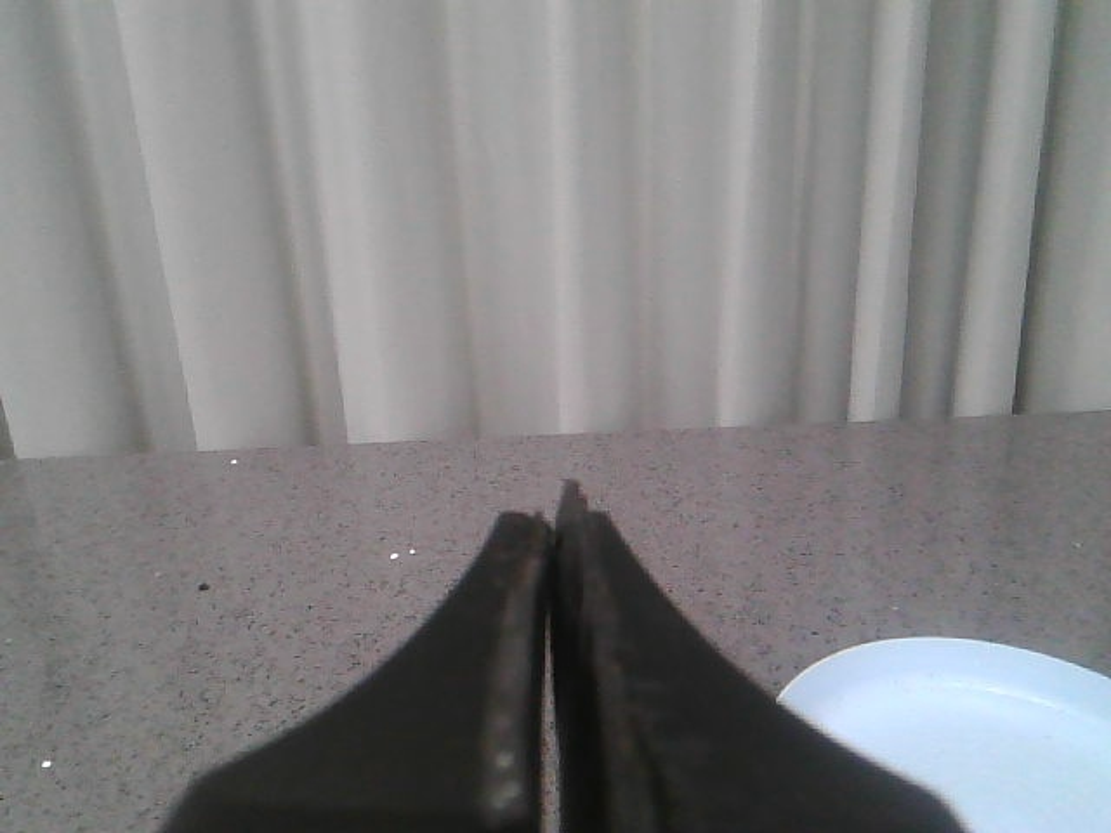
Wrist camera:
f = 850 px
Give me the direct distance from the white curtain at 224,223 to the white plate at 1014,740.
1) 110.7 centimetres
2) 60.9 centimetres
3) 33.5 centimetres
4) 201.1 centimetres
2) 60.9 centimetres
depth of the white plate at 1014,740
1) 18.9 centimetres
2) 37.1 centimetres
2) 37.1 centimetres
